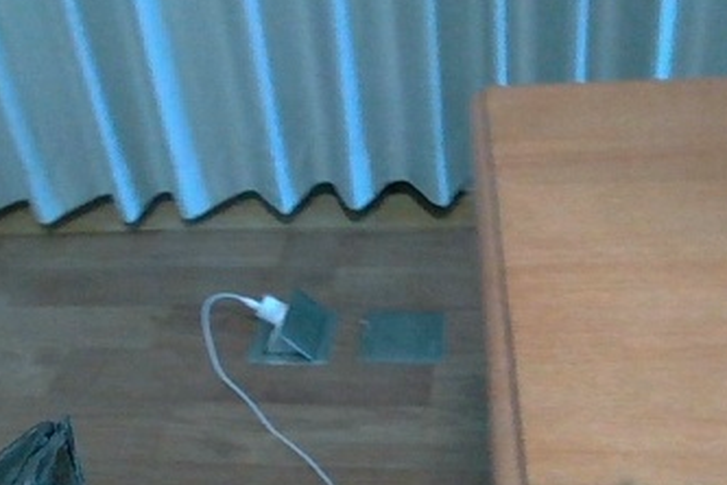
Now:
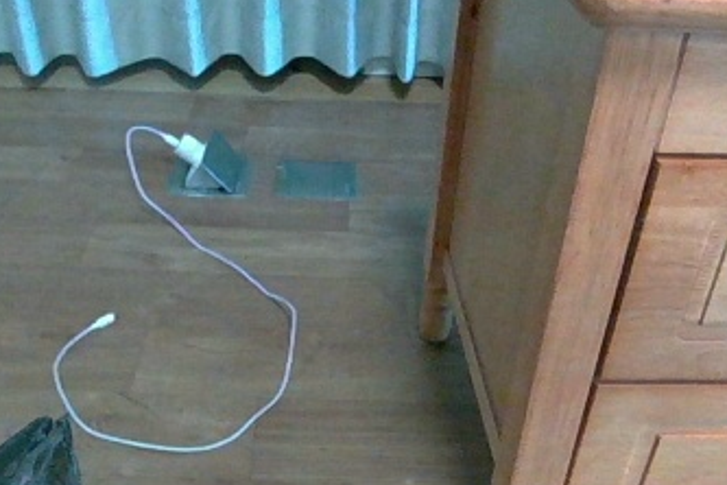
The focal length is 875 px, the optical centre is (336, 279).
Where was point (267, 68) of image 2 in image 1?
[357, 202]
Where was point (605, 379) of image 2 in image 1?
out of view
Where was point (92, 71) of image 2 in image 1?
[187, 212]
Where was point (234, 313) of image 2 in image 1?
out of view
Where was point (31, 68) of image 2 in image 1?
[129, 215]
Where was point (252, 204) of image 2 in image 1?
[333, 372]
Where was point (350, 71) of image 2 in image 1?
[443, 199]
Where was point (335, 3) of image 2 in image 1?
[423, 132]
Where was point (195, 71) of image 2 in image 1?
[285, 208]
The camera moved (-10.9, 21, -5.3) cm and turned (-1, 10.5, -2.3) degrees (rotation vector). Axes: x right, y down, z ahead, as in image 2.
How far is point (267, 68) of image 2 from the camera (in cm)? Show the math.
Same point in image 1: (357, 202)
Lens distortion: small
Without the rotation = (357, 202) rotated by (1, -10.5, 2.3) degrees = (199, 183)
Disparity in y = 183 - 68 = 115 px
Pixels from centre = 183 - 279 = -96 px
Depth = (focal length * move down - pixels from centre * move ahead) / disparity = (875 * 21 - (-96) * (-5.3)) / 115 = (18375 - 508.8) / 115 = 17866.2 / 115 = 155.4 cm
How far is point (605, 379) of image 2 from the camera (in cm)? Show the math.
Same point in image 1: out of view, so can't triangulate
Estimated depth: about 51.0 cm
